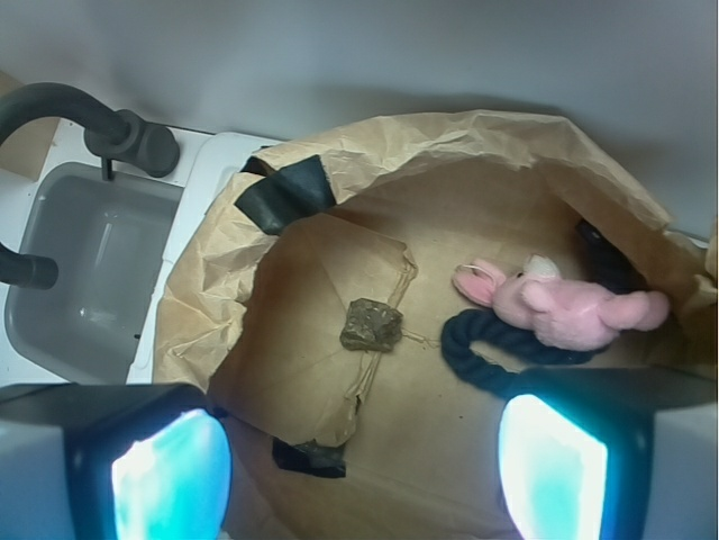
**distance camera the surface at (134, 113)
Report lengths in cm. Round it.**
About 27 cm.

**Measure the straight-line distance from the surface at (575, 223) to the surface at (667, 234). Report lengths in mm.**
About 65 mm.

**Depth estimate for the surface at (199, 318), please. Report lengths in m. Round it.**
About 0.16 m.

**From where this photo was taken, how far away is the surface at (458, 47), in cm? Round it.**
About 13 cm.

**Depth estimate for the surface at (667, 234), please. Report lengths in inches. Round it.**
About 5 in.

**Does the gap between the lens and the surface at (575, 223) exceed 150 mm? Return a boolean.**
True

